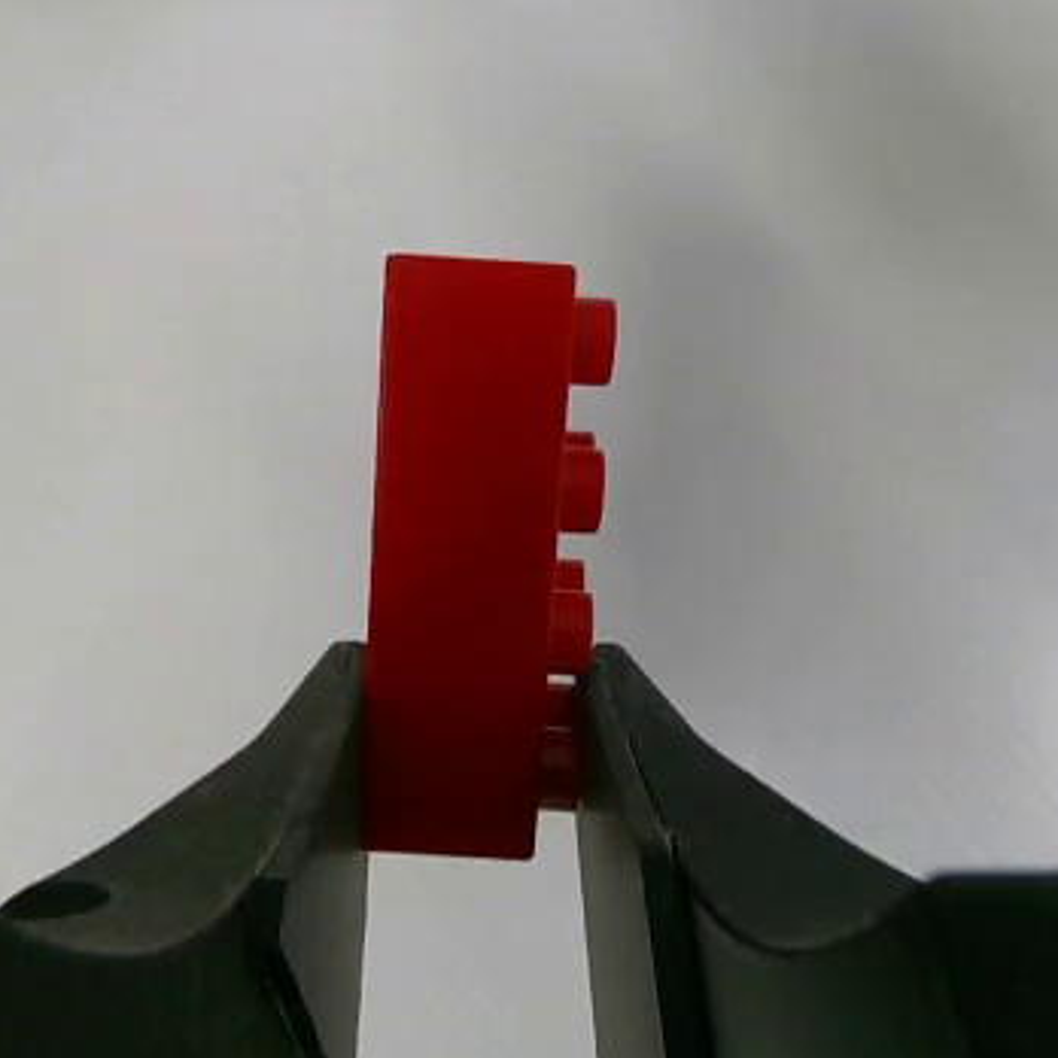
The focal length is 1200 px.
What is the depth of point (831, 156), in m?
0.241
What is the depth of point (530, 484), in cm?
13.0
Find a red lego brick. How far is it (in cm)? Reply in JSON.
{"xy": [469, 542], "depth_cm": 13.0}
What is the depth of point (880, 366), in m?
0.241
